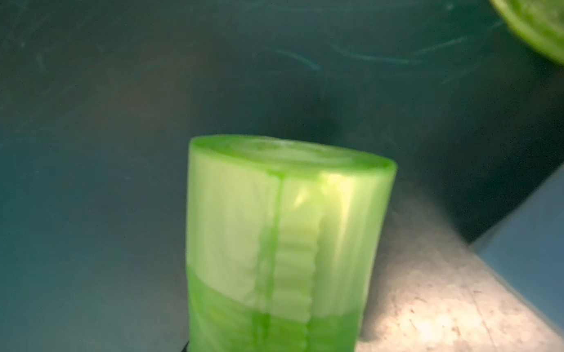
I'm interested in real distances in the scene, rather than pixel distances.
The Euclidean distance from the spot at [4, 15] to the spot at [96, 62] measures 4 centimeters.
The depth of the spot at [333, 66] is 9 centimeters.
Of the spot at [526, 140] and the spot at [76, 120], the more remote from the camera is the spot at [76, 120].
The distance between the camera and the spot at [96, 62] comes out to 10 centimeters.
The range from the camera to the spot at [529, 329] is 9 centimeters.
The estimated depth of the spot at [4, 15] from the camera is 10 centimeters.
